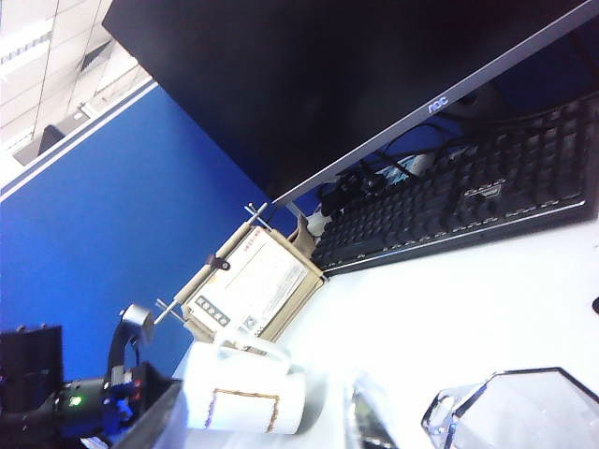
### In gripper terms, how much left/right and up/down until the tool tip points at the white mug? Answer in a sentence.
Aiming the tool tip at the white mug without moving forward requires 0.061 m left and 0.278 m down.

